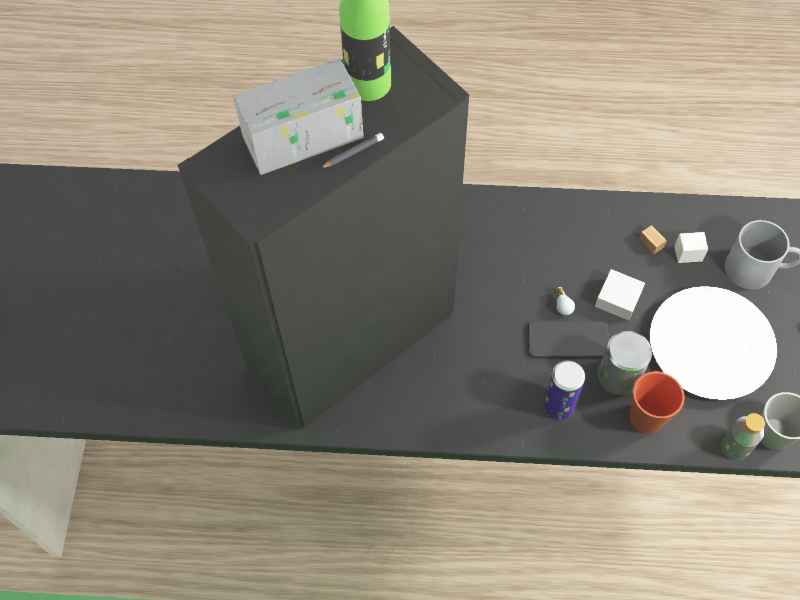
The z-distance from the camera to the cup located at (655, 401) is 180 centimeters.
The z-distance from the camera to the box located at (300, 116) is 125 centimeters.
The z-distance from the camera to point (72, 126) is 319 centimeters.
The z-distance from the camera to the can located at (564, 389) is 169 centimeters.
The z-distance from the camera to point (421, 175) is 143 centimeters.
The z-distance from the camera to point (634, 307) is 188 centimeters.
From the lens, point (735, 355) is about 185 centimeters away.
